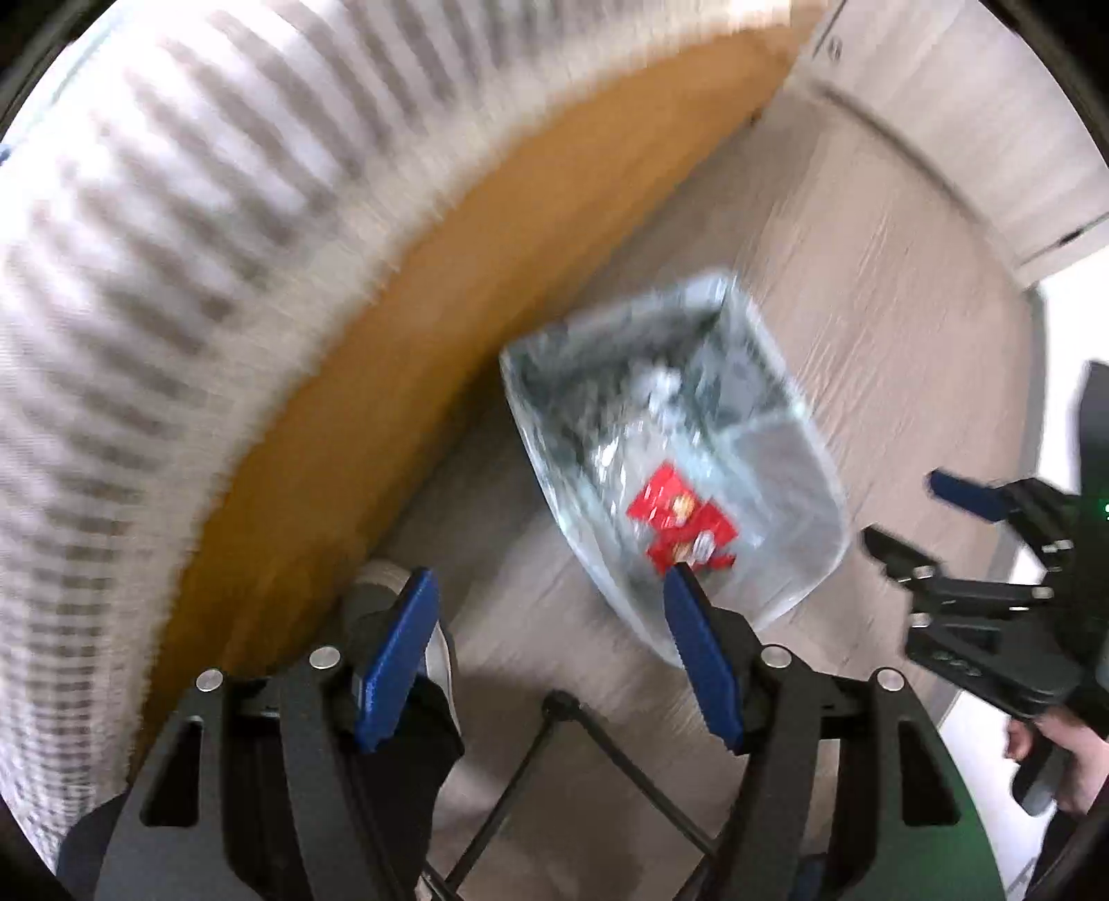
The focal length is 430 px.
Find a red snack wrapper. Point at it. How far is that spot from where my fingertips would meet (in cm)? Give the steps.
Where the fingertips would meet: pixel (547, 576), depth ≈ 13.1 cm
Red snack wrapper: pixel (667, 502), depth ≈ 41.2 cm
Ahead = object depth - fingertip depth = 41.2 - 13.1 = 28.1 cm
Right of the fingertips ≈ 11.9 cm
Down from the fingertips ≈ 0.2 cm
Distance = √(ahead² + right² + down²) = √(28.1² + 11.9² + 0.2²) = 30.5 cm
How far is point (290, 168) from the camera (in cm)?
6.7
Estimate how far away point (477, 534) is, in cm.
44.8
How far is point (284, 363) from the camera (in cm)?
11.2
